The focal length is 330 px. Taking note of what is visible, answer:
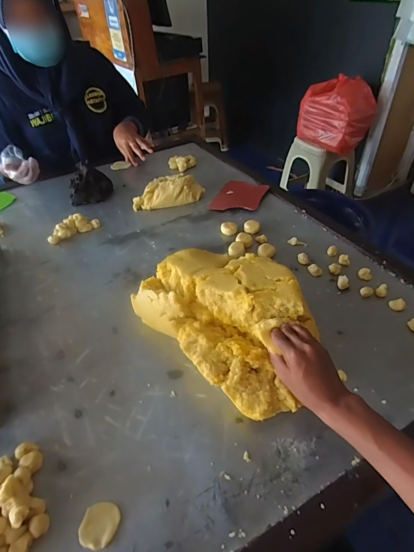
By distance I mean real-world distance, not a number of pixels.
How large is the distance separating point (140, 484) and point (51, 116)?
1099 millimetres

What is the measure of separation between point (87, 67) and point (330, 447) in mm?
1282

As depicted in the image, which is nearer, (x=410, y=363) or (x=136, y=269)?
(x=410, y=363)

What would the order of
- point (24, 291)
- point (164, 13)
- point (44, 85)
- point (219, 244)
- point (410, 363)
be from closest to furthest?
point (410, 363)
point (24, 291)
point (219, 244)
point (44, 85)
point (164, 13)

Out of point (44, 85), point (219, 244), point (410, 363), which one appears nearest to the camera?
point (410, 363)

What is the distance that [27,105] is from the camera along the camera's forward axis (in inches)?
41.72

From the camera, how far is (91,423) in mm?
499

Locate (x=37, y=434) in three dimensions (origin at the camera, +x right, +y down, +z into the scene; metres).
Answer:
(-0.252, 0.235, 0.494)

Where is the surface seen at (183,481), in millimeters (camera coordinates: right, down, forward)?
(-30, 267, 434)

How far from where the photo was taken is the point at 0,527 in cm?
38.9

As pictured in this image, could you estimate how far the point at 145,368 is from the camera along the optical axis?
56.6 centimetres

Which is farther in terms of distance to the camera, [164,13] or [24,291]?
[164,13]

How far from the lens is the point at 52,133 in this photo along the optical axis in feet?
3.640

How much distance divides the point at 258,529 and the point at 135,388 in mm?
257

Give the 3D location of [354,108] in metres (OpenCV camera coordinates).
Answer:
(0.780, -0.887, 1.761)

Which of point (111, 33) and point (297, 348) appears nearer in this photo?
point (297, 348)

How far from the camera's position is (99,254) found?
2.578ft

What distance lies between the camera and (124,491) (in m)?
0.431

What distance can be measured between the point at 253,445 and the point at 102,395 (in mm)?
245

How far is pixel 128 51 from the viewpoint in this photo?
1.817 metres

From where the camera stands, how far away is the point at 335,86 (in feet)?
5.450

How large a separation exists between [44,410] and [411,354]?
0.601 m

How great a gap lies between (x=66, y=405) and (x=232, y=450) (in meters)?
0.266
